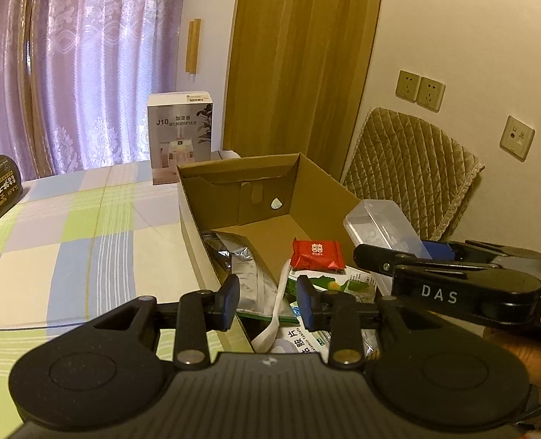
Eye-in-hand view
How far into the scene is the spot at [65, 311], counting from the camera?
It's roughly 27 cm from the lens.
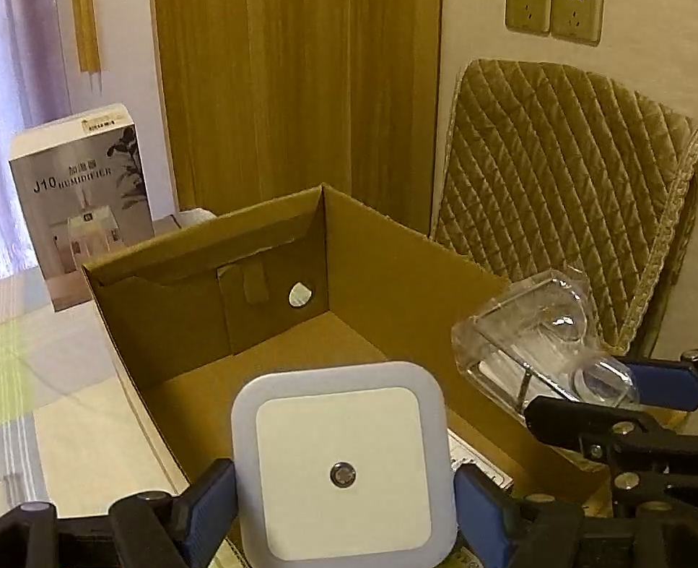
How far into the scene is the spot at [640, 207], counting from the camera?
It's roughly 62 cm from the lens.
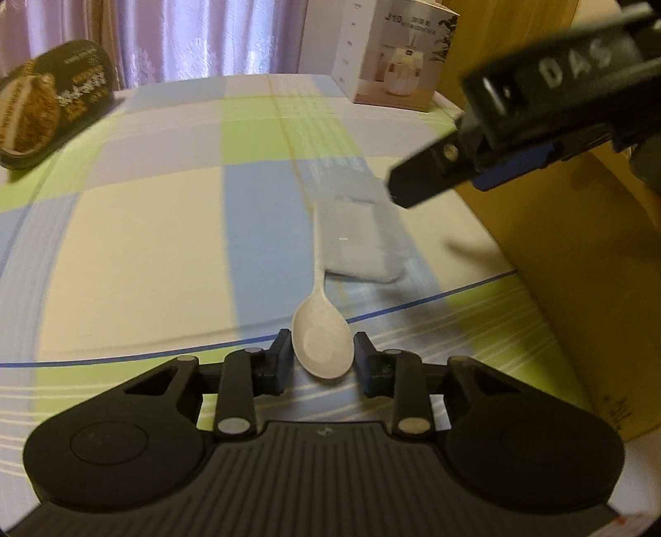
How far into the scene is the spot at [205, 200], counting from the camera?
It's roughly 23 cm from the lens.
